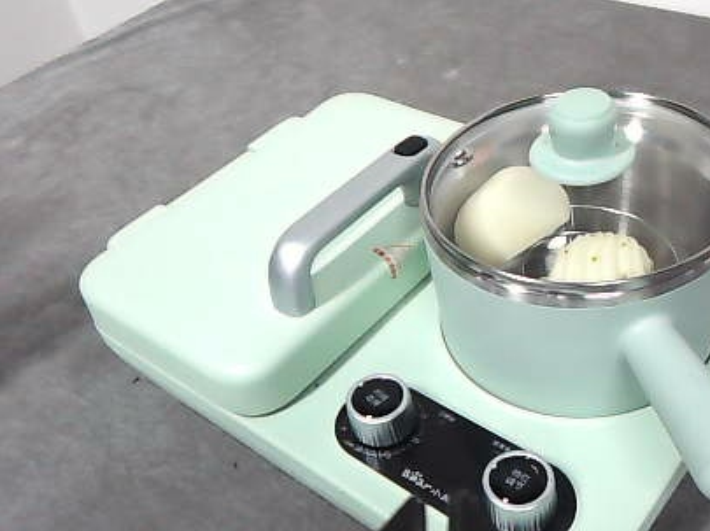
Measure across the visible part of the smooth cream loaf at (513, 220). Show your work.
Actual size ≈ 4.1 cm
Endpoints: (483, 186), (534, 243)
Size in the image = √((534 − 483)² + (243 − 186)²) = 76 px
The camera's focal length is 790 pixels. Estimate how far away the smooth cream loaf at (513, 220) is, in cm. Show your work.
Depth = focal length × actual size / size in the image = 790 × 4.1 / 76 = 42.6 cm
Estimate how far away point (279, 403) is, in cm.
41.9
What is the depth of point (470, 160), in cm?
41.3
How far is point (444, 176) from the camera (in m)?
0.403
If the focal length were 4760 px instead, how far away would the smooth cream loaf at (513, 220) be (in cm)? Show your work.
Depth = focal length × actual size / size in the image = 4760 × 4.1 / 76 = 256.8 cm
